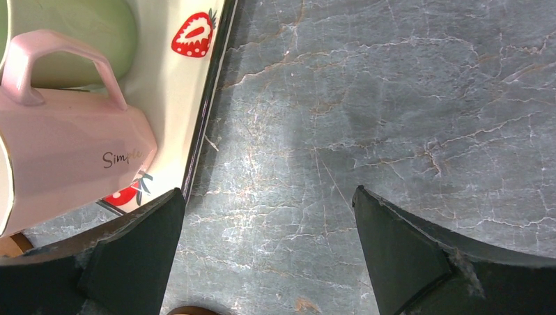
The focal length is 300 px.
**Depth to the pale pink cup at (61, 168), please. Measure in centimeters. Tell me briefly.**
The estimated depth of the pale pink cup at (61, 168) from the camera is 16 cm.

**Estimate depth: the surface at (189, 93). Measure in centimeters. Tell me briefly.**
The camera is separated from the surface at (189, 93) by 22 cm.

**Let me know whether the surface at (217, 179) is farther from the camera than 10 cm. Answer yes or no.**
Yes

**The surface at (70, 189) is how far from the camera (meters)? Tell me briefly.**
The surface at (70, 189) appears at a camera distance of 0.16 m.

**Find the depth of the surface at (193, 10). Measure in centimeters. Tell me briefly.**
The surface at (193, 10) has a depth from the camera of 21 cm.

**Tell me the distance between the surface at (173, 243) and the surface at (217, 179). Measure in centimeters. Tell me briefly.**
The estimated distance from the surface at (217, 179) to the surface at (173, 243) is 10 cm.

